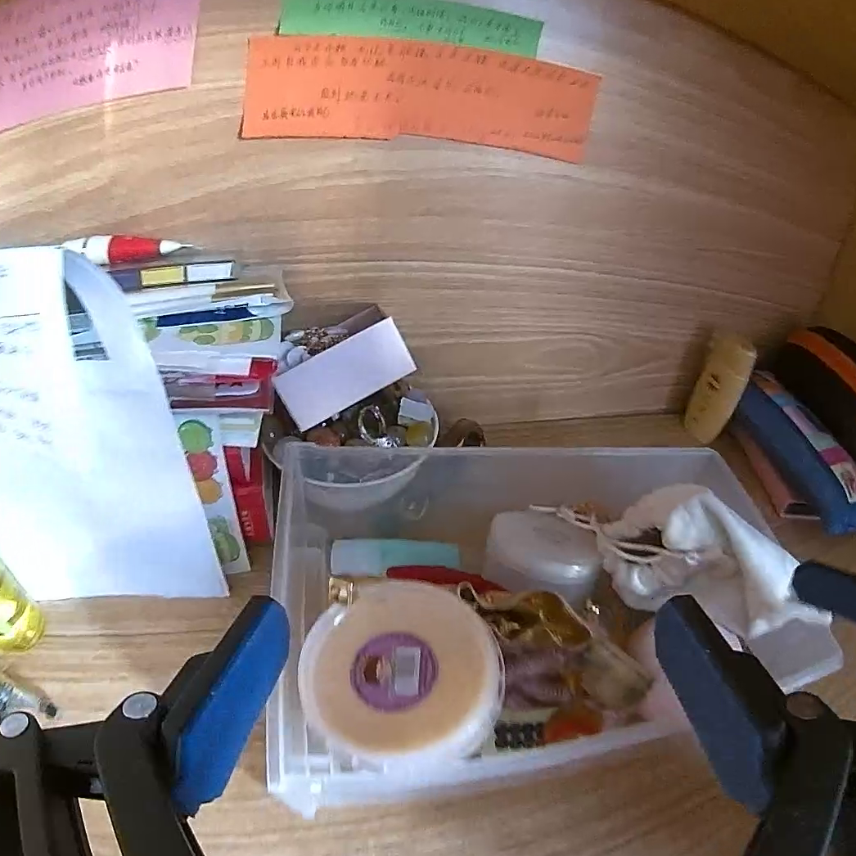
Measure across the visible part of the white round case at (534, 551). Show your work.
Actual size ~ 6.1 cm
Edge pixels: (486, 539), (602, 569)
Size in the image = sqrt((602 - 486)**2 + (569 - 539)**2) = 120 px
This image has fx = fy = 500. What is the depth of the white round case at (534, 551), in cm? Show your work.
Distance = focal length * actual size / size in the image = 500 * 6.1 / 120 = 25.4 cm
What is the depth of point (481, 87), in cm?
22.7
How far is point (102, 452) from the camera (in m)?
0.166
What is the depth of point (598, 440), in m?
0.411
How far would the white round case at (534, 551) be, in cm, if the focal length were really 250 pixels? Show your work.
Distance = focal length * actual size / size in the image = 250 * 6.1 / 120 = 12.7 cm
